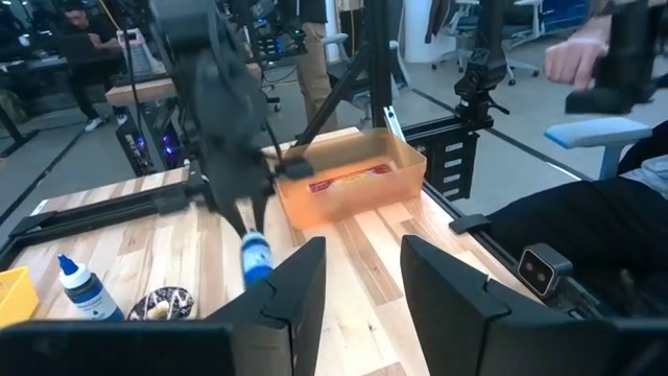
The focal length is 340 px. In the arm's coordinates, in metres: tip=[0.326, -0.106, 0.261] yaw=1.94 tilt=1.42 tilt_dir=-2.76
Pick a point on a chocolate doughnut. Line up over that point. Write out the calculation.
Chocolate doughnut: at (168, 304)
Spot straight below the gripper: below the picture
Error right in the picture ≈ -0.257 m
Error up in the picture ≈ 0.218 m
Picture right, in the arm's axes = (cos(yaw), sin(yaw)) = (cos(1.94), sin(1.94)) = (-0.361, 0.933)
Picture up, in the arm's axes = (-sin(yaw), cos(yaw)) = (-0.933, -0.361)
Move = error right × picture right + error up × picture up = -0.257 × (-0.361, 0.933) + 0.218 × (-0.933, -0.361) = (-0.111, -0.318) m
Target = tip + move = (0.326, -0.106) + (-0.111, -0.318) = (0.215, -0.424) m
Distance to move = √((-0.111)² + (-0.318)²) = 0.337 m
Lined up already (within 0.02 m)? 0.337 ≥ 0.02, so no
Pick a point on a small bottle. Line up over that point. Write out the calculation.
Small bottle: at (87, 292)
Spot straight below the gripper: below the picture
Error right in the picture ≈ -0.336 m
Error up in the picture ≈ 0.205 m
Picture right, in the arm's axes = (cos(yaw), sin(yaw)) = (cos(1.94), sin(1.94)) = (-0.361, 0.933)
Picture up, in the arm's axes = (-sin(yaw), cos(yaw)) = (-0.933, -0.361)
Move = error right × picture right + error up × picture up = -0.336 × (-0.361, 0.933) + 0.205 × (-0.933, -0.361) = (-0.070, -0.387) m
Target = tip + move = (0.326, -0.106) + (-0.070, -0.387) = (0.256, -0.493) m
Distance to move = √((-0.070)² + (-0.387)²) = 0.393 m
Lined up already (within 0.02 m)? 0.393 ≥ 0.02, so no
